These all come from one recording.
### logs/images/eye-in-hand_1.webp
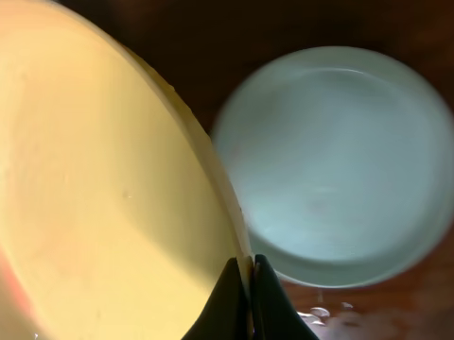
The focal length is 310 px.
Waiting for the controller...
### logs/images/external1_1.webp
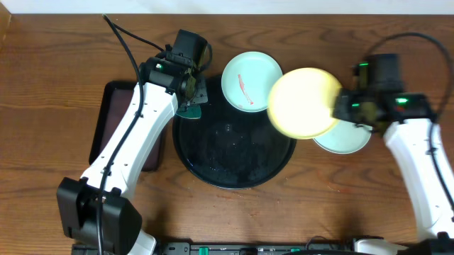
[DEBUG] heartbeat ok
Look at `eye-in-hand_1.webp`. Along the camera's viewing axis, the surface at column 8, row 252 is 15 centimetres out.
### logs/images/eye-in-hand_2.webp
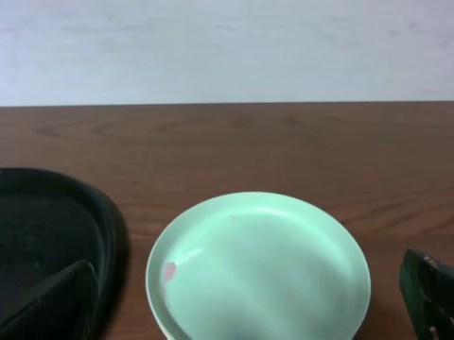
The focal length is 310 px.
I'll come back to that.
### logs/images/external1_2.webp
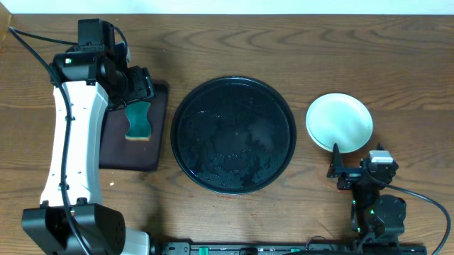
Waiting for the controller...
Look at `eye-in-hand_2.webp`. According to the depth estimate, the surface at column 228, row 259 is 30 centimetres from the camera.
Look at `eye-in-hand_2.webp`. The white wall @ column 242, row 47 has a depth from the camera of 55 centimetres.
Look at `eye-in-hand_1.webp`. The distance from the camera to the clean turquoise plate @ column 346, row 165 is 24 centimetres.
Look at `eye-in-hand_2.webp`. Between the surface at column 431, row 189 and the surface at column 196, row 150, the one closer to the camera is the surface at column 431, row 189.
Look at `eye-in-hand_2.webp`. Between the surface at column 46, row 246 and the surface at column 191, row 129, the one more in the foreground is the surface at column 46, row 246.
